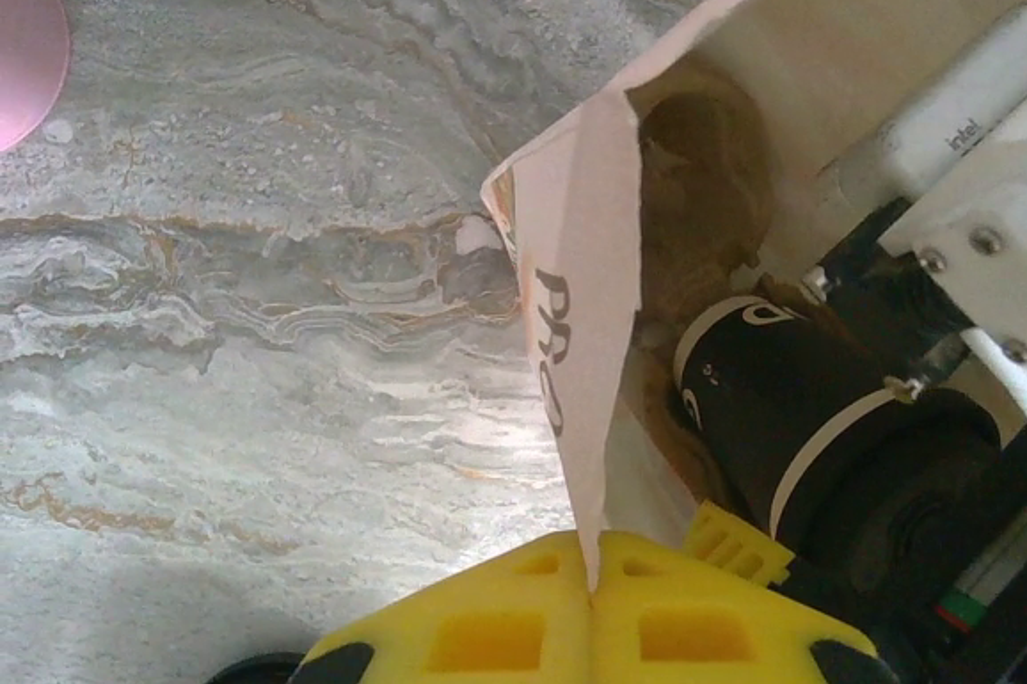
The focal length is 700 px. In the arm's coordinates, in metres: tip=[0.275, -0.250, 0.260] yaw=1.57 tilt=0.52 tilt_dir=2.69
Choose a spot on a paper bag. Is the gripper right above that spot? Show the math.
Paper bag: at (587, 363)
Going straight down, the gripper lands at: (465, 391)
Offset right in the image ≈ -0.003 m
Offset up in the image ≈ 0.028 m
Image right, in the arm's axes = (cos(yaw), sin(yaw)) = (cos(1.57), sin(1.57)) = (0.001, 1.000)
Image up, in the arm's axes = (-sin(yaw), cos(yaw)) = (-1.000, 0.001)
Move = offset right · image right + offset up · image up = -0.003 · (0.001, 1.000) + 0.028 · (-1.000, 0.001) = (-0.028, -0.003) m
Goal = tip + move = (0.275, -0.250) + (-0.028, -0.003) = (0.247, -0.253) m
Distance to move = √((-0.028)² + (-0.003)²) = 0.028 m
Lined up (within 0.02 m)? 0.028 ≥ 0.02, so no
